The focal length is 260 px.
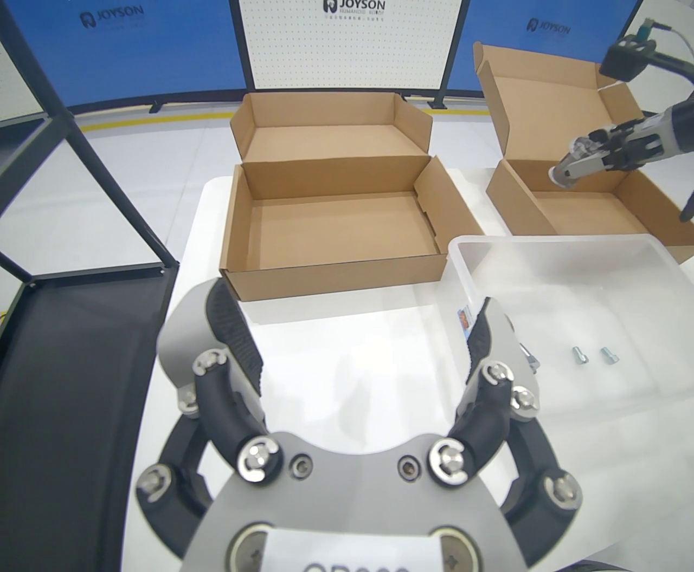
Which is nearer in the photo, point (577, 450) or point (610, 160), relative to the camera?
point (577, 450)

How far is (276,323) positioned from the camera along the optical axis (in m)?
0.32

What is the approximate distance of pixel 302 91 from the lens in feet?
5.46

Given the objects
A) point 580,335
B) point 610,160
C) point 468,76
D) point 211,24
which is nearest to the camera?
point 610,160

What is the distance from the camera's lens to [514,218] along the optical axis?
410 millimetres

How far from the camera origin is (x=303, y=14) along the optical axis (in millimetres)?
1355

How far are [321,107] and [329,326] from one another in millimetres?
465

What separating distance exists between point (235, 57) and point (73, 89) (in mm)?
987

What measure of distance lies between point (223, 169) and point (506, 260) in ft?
4.60

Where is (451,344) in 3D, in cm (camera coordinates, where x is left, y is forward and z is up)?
(-13.3, 31.0, -6.8)

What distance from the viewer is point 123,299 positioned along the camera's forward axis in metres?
0.46

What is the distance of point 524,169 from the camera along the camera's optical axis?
455mm

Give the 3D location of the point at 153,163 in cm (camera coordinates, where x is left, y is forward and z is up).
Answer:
(98.2, 130.9, 65.0)

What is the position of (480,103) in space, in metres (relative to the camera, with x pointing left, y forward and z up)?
(-1.091, 1.955, 1.445)

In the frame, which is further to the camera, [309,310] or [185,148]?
[185,148]

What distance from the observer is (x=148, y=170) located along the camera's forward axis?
127.4 centimetres

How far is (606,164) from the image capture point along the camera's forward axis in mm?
291

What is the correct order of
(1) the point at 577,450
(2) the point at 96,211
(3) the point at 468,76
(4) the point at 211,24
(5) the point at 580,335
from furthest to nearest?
1. (3) the point at 468,76
2. (4) the point at 211,24
3. (2) the point at 96,211
4. (5) the point at 580,335
5. (1) the point at 577,450

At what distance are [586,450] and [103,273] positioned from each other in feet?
2.52

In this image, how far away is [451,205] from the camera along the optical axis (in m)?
0.38

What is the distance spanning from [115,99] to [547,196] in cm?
227.9

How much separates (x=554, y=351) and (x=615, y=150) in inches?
10.04

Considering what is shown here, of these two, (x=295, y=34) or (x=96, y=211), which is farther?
(x=295, y=34)
